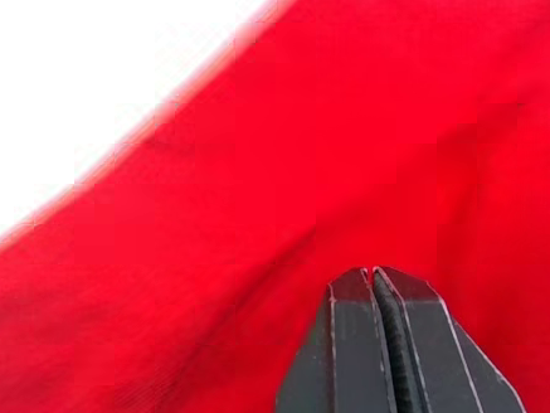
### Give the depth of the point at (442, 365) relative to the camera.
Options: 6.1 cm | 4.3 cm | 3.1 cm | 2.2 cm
6.1 cm

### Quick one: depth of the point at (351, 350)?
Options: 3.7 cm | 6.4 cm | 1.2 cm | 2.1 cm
6.4 cm

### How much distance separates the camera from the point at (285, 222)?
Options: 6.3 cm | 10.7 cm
10.7 cm

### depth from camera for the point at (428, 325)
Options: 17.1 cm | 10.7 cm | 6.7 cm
6.7 cm

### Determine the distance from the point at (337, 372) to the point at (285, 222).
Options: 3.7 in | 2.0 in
2.0 in

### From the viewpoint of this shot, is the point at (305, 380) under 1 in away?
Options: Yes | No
No

